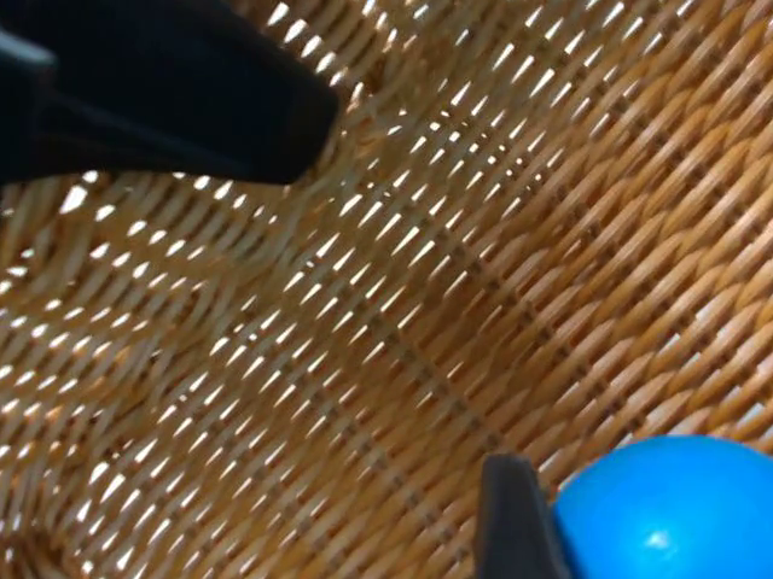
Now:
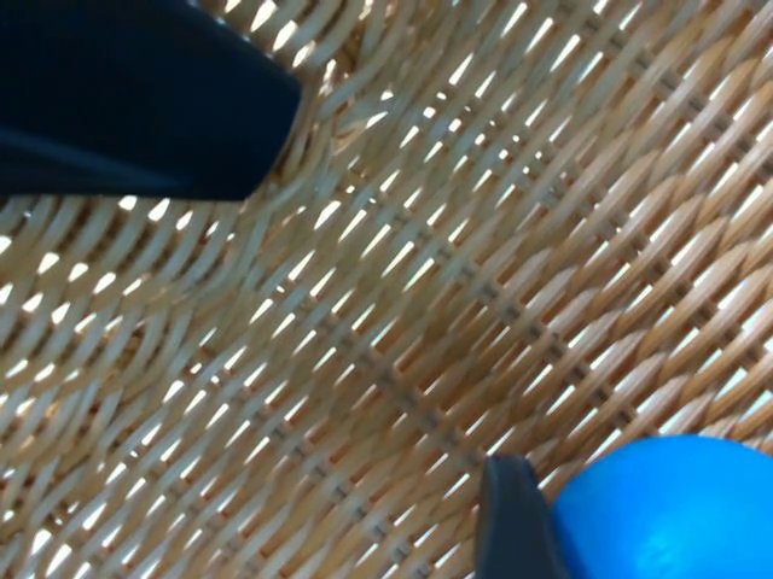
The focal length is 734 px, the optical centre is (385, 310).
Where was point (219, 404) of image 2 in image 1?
[255, 357]
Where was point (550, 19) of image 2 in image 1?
[531, 57]
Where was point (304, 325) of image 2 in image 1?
[328, 293]
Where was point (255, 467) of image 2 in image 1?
[283, 410]
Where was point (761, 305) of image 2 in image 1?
[690, 284]
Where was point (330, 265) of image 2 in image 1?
[351, 245]
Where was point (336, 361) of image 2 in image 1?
[352, 323]
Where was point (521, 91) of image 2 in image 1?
[506, 111]
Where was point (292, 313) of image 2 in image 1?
[318, 283]
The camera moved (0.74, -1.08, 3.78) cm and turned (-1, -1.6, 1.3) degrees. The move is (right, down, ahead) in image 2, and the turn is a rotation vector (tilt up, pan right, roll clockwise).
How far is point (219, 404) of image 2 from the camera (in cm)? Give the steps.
In image 1: (255, 357)
Lens distortion: small
With the camera's turn undone = (255, 357) rotated by (1, 1.6, -1.3) degrees = (277, 347)
Shift in x = 277 - 219 = 58 px
Pixels from centre = 277 - 385 = -108 px
Depth = (focal length * move right - pixels from centre * move ahead) / shift = (734 * 0.74 - (-108) * 3.78) / 58 = (543.16 - (-408.24)) / 58 = 951.4 / 58 = 16.4 cm
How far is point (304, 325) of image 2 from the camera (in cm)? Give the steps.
In image 1: (328, 293)
Lens distortion: small
With the camera's turn undone = (328, 293) rotated by (1, 1.6, -1.3) degrees = (348, 281)
Shift in x = 348 - 304 = 44 px
Pixels from centre = 348 - 385 = -37 px
Depth = (focal length * move right - pixels from centre * move ahead) / shift = (734 * 0.74 - (-37) * 3.78) / 44 = (543.16 - (-139.86)) / 44 = 683.02 / 44 = 15.5 cm
